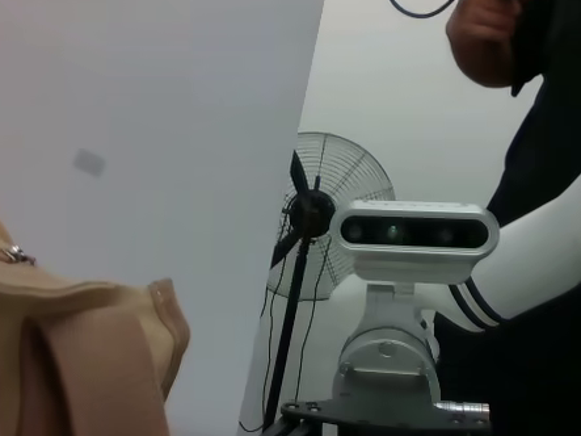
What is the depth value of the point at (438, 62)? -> 259.9 cm
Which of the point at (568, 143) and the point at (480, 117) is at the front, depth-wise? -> the point at (568, 143)
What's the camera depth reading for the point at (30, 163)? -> 80.5 cm
